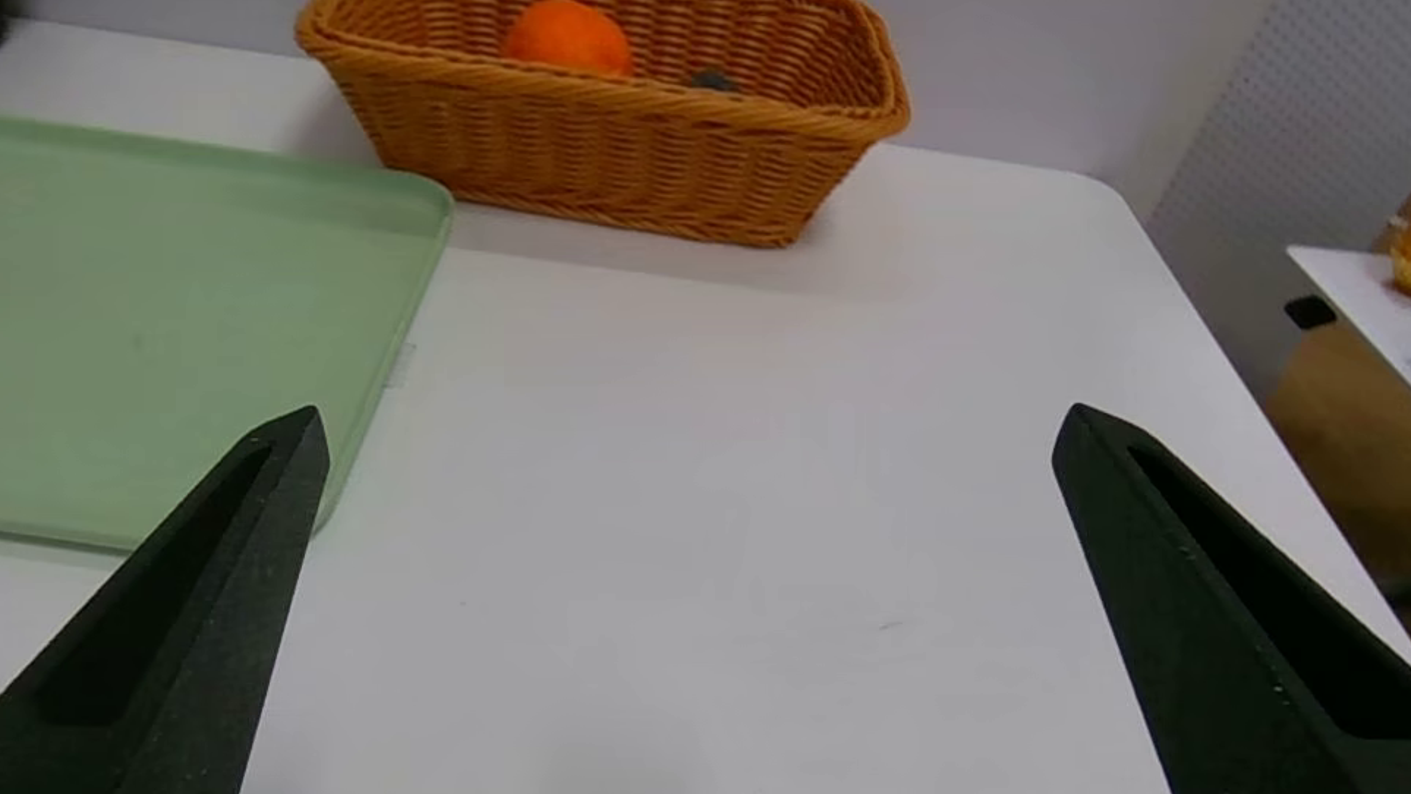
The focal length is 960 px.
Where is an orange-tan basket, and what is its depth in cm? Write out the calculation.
Location: (660, 154)
Edges: (302, 45), (892, 134)
Size in the image = √((892 − 302)² + (134 − 45)²) = 597 px
Physical size ≈ 26.5 cm
Depth = focal length × physical size ÷ size in the image = 960 × 26.5 ÷ 597 = 42.6 cm
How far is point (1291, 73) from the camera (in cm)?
121.1
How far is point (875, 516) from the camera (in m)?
0.367
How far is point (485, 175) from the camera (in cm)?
49.1
